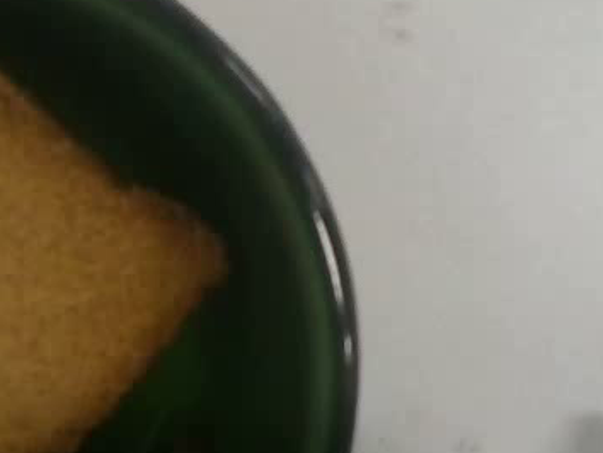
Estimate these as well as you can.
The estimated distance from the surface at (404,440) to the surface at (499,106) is 7.8 cm.
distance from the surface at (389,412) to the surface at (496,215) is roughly 5.0 cm
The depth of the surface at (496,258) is 23.0 cm.
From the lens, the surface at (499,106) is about 23.6 cm away.
